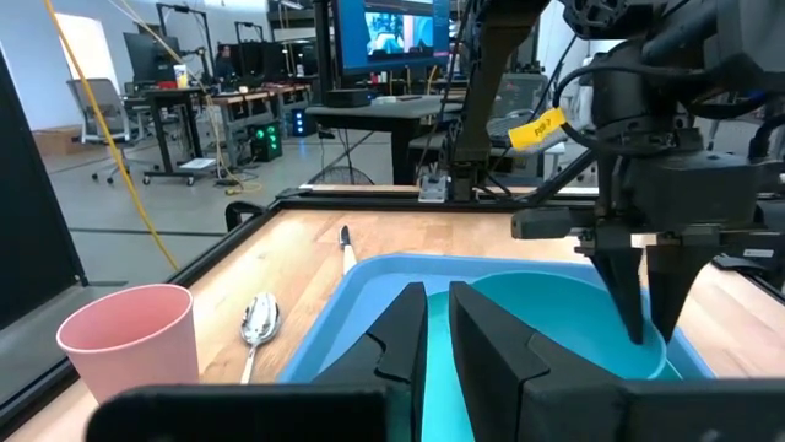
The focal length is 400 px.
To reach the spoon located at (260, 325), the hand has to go left.
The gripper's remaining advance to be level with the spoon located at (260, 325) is 26.0cm.
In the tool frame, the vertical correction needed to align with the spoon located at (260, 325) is 18.7cm down.
